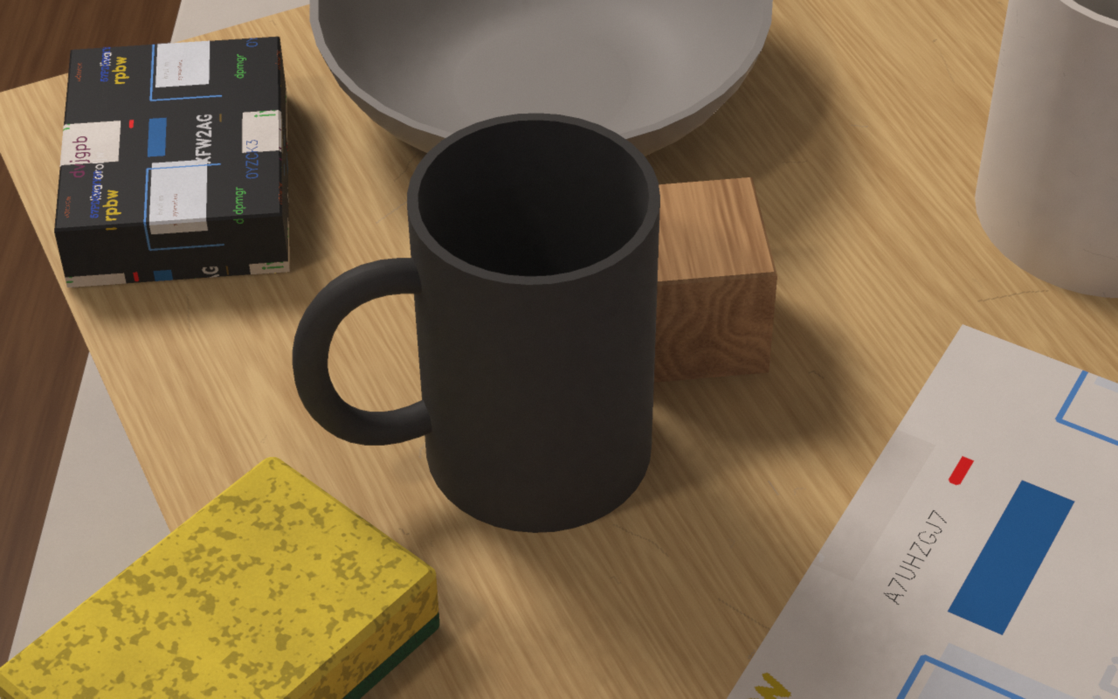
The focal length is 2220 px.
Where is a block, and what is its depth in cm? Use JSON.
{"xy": [713, 282], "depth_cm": 65.8}
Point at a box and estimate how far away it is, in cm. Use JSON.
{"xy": [174, 162], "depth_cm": 72.1}
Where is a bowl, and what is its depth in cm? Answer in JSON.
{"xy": [541, 61], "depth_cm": 79.1}
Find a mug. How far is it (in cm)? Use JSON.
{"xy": [514, 347], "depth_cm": 59.1}
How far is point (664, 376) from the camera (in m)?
0.686
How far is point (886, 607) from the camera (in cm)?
62.8
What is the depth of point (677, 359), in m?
0.681
